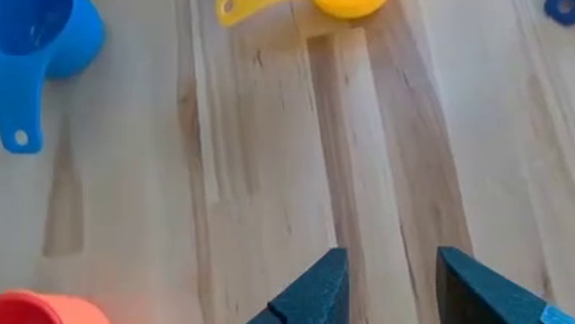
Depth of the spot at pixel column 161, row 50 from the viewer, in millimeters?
It's 382 mm away.
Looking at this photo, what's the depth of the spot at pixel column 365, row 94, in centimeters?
33.2 cm.
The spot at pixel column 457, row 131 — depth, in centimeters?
It's about 30.9 cm away.
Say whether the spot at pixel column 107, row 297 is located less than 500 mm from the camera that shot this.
yes
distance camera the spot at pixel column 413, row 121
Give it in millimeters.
318 mm.
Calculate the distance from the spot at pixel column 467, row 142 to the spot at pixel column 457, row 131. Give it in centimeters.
Around 1.1 cm, point to point.
